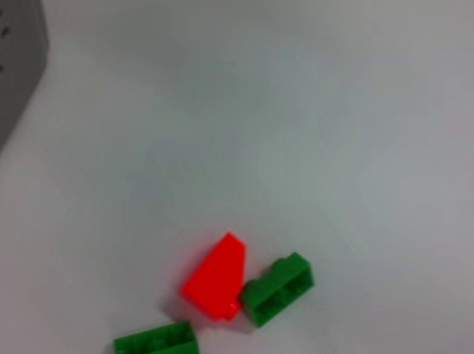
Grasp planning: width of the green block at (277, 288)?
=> 1.7 centimeters
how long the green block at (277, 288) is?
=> 3.2 centimeters
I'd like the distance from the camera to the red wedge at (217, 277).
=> 20.9 centimeters
